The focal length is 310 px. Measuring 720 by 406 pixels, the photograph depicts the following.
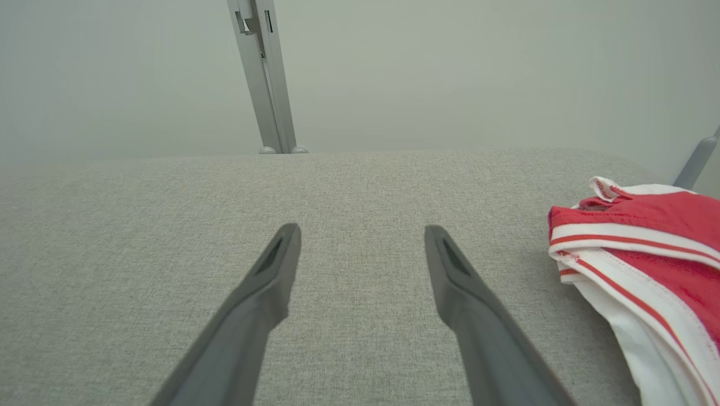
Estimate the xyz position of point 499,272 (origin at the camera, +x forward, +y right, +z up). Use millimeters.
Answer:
(227, 100, -50)

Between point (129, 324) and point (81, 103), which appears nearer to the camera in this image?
point (129, 324)

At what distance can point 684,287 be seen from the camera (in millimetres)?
157

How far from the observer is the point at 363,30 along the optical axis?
56.5 cm

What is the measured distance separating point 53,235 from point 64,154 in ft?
1.913

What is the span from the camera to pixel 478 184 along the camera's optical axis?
324 millimetres

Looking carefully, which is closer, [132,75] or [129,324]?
[129,324]

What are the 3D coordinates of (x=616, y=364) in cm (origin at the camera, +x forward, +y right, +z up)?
(17.5, 14.5, -9.1)

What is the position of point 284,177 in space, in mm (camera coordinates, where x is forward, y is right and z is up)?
(346, -83, 28)

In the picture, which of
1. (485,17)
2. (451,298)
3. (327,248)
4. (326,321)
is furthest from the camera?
(485,17)

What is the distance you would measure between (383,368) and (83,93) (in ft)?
2.614

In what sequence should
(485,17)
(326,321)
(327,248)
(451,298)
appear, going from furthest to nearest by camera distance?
(485,17) > (327,248) > (326,321) > (451,298)

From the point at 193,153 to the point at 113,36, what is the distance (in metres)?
0.255

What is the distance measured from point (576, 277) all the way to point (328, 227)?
177mm

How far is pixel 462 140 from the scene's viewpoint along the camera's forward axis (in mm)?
684

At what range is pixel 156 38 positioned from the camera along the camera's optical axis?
1.858 ft

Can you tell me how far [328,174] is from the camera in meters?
0.348

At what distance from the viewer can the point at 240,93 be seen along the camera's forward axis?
0.630m

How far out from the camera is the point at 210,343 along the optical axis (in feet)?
0.219

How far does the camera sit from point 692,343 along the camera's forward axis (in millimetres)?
139

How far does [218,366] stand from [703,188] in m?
1.085

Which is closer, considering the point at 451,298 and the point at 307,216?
the point at 451,298

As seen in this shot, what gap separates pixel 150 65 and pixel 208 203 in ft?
1.539
